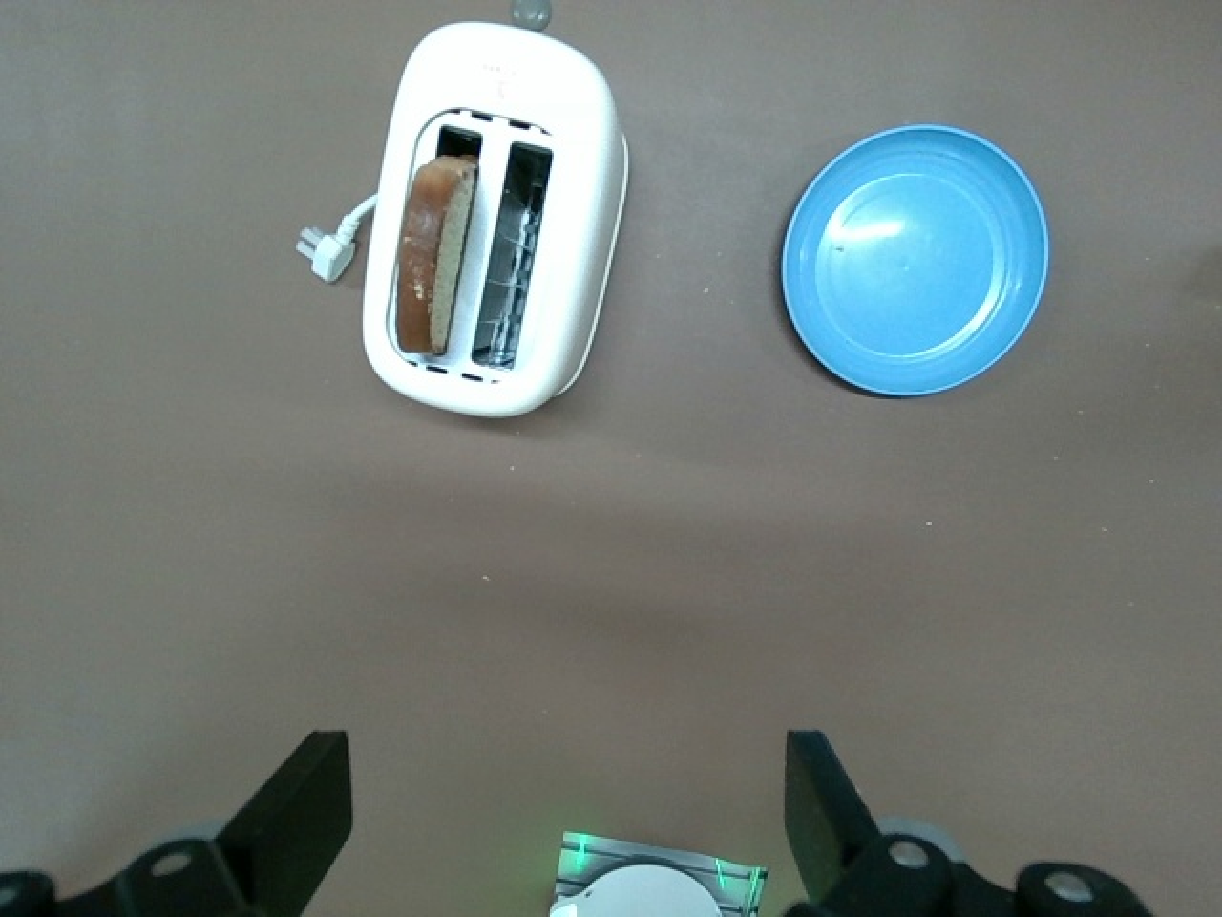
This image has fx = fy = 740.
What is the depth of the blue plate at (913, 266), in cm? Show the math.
Actual size ~ 19.7 cm
Opposite edges: (915, 127), (915, 394)
Size in pixels = 394 - 127 = 267 px
Distance from the camera = focal length * actual size / size in pixels = 740 * 19.7 / 267 = 54.6 cm
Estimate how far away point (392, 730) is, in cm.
67.7
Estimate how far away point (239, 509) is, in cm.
63.6
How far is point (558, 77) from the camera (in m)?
0.408
